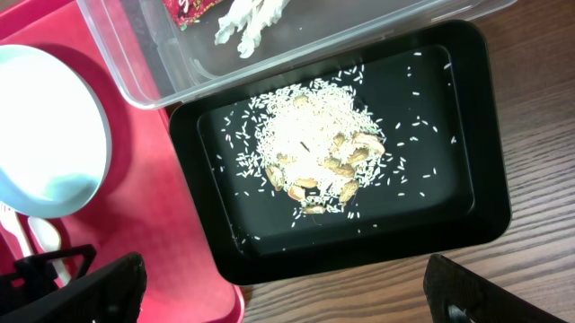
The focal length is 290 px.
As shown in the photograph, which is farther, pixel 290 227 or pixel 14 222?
pixel 14 222

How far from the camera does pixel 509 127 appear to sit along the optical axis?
0.260 metres

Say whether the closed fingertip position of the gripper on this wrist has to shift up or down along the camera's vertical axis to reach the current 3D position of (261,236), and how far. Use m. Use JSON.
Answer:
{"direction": "down", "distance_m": 0.047}

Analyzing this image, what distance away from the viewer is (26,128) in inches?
12.73

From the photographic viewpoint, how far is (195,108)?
0.924 feet

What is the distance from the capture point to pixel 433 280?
9.0 centimetres

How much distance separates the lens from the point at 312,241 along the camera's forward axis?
308 millimetres

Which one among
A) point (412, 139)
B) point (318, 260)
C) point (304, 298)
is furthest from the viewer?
point (304, 298)

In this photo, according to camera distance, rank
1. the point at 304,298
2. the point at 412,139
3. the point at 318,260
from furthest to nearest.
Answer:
the point at 304,298
the point at 318,260
the point at 412,139

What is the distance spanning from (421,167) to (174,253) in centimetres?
28.2

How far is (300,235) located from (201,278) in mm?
130

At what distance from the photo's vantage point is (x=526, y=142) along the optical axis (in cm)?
26.1

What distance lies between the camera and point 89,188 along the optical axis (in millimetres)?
319

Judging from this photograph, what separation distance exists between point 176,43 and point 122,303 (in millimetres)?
256

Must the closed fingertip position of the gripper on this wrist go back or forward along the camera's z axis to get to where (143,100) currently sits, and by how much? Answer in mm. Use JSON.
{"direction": "forward", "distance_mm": 103}

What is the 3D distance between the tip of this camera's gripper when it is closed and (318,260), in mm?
215

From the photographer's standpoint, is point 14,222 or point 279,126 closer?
point 279,126

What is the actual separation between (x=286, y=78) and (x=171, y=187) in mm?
170

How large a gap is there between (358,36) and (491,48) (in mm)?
156

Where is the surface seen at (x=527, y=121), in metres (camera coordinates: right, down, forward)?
(0.217, -0.035, 0.257)

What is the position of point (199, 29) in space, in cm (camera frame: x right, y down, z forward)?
(-8.1, -12.4, 27.3)

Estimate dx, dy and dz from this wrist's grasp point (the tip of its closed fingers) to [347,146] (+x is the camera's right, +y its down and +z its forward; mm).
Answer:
(60, -48, 183)

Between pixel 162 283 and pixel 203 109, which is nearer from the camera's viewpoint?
pixel 203 109

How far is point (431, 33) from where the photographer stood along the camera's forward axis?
23.7cm

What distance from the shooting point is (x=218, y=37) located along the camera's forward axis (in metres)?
0.260

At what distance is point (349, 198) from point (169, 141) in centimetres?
19.6

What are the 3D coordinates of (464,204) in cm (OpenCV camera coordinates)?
(17.3, 4.2, 27.8)
